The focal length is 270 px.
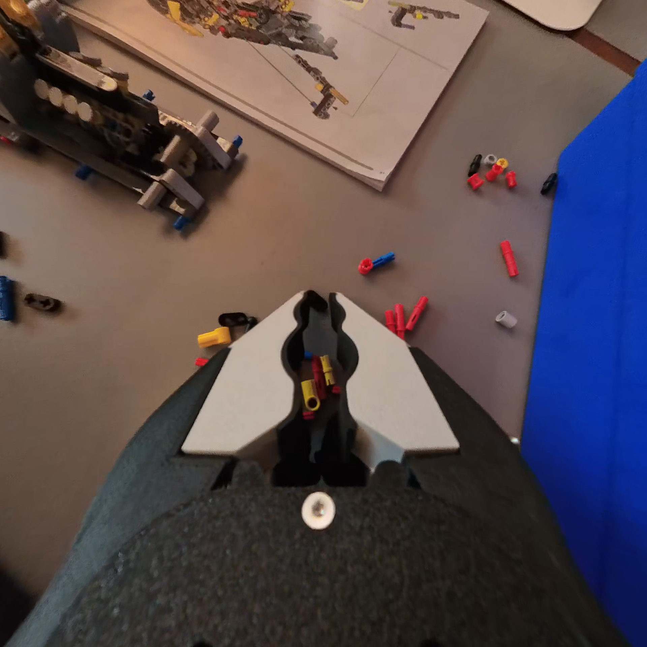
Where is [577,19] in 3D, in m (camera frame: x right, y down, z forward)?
(0.212, -0.254, 0.226)

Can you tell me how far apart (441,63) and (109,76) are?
0.726 ft

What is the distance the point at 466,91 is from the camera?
20.4 centimetres

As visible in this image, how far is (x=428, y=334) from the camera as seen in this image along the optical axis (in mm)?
162

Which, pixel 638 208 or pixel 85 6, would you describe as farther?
pixel 85 6

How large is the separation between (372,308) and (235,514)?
129 millimetres

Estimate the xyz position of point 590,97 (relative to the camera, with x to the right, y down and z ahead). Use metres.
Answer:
(0.210, -0.177, 0.213)

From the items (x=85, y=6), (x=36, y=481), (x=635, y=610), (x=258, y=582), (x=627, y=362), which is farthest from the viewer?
(x=85, y=6)

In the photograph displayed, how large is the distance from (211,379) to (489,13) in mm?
350

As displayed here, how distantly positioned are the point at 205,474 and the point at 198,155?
172 millimetres

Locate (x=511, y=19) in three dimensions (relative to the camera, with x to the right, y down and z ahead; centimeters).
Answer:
(15.6, -25.2, 22.5)

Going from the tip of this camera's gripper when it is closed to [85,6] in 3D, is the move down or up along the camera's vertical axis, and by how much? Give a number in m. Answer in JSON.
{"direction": "up", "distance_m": 0.200}

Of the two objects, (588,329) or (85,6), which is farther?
(85,6)

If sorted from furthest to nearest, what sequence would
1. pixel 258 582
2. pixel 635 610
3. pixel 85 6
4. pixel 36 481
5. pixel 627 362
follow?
1. pixel 85 6
2. pixel 36 481
3. pixel 627 362
4. pixel 635 610
5. pixel 258 582

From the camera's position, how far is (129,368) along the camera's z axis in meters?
0.14

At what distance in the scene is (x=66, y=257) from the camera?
15.4 cm

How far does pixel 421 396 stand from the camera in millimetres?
77

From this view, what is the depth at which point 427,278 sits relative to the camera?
169 mm

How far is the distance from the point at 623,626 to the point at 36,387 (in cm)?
25.4

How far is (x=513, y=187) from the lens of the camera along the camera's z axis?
18.9 centimetres

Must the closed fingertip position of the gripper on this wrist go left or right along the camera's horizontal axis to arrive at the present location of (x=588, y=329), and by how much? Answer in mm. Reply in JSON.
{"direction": "right", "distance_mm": 128}

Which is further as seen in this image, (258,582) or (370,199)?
(370,199)

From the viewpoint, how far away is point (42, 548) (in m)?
0.12

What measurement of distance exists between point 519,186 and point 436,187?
6.0 centimetres

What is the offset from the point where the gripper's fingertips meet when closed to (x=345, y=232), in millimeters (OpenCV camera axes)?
(15, -42, 19)

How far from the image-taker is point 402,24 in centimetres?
21.1

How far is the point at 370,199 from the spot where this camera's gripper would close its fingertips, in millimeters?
78
